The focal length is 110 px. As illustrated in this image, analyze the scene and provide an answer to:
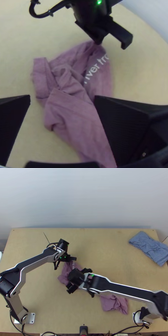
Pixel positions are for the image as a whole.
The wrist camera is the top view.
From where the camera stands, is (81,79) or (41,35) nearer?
(81,79)

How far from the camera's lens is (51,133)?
0.20 meters

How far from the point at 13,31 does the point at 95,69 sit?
0.824ft

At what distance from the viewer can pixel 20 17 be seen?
0.27 m

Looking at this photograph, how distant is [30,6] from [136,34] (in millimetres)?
348

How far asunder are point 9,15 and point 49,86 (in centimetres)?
29.9

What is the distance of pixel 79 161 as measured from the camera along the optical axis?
18.8cm

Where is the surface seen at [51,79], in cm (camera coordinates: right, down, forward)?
(-6.3, -0.9, 21.4)

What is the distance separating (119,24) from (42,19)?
0.836 feet

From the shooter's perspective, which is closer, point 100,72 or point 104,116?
point 104,116

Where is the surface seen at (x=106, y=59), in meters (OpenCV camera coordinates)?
(0.048, -0.048, 0.227)

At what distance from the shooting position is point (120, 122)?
76mm

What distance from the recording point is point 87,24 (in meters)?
0.17

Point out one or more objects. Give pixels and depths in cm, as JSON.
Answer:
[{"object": "t-shirt", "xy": [69, 108], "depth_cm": 21.3}]

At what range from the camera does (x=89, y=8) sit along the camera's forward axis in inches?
5.31

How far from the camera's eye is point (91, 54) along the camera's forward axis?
246 millimetres

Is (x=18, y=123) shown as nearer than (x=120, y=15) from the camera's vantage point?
Yes

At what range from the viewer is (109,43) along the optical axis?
0.29 metres
